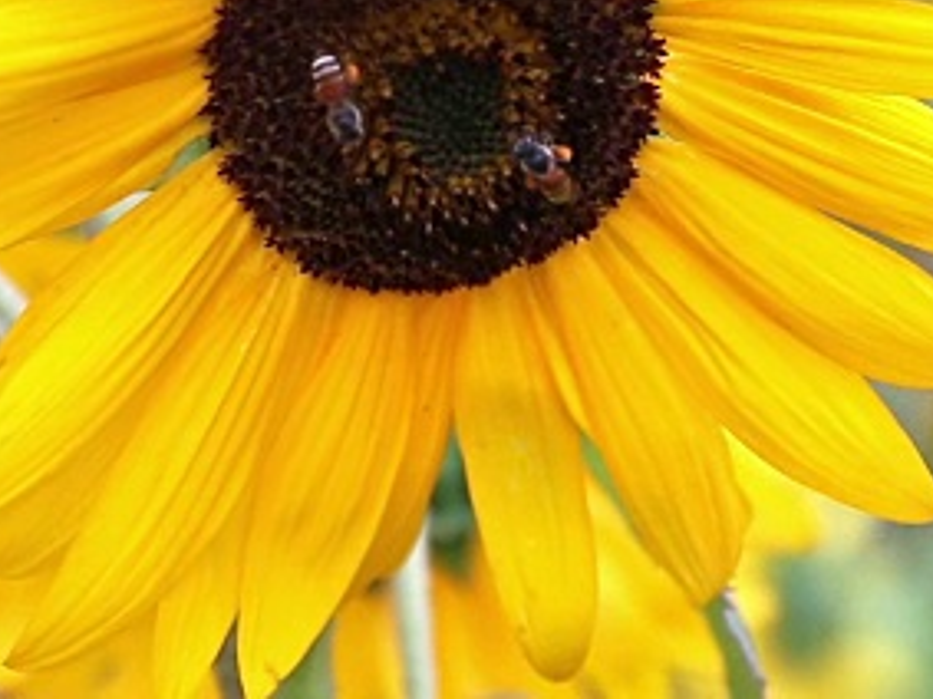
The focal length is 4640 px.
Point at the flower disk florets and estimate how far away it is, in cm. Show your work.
Location: (430, 84)
Endpoints: (212, 123), (661, 41)
Apparent span = sqrt((661 - 212)**2 + (123 - 41)**2) = 456 px
Real span ~ 5.3 cm
Depth = focal length * real span / apparent span = 4640 * 5.3 / 456 = 53.9 cm
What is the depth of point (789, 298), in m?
0.516
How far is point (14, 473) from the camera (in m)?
0.503
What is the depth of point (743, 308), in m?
0.522
